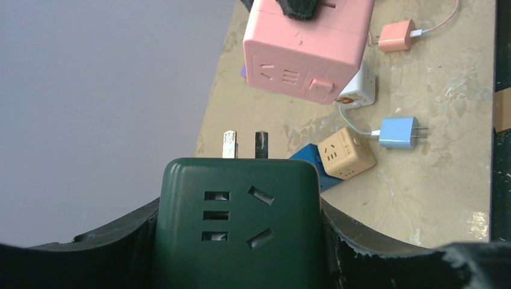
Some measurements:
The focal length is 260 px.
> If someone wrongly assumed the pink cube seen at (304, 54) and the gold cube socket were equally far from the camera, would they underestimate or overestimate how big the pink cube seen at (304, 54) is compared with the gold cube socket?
overestimate
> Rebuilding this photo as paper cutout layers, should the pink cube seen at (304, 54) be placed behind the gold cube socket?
no
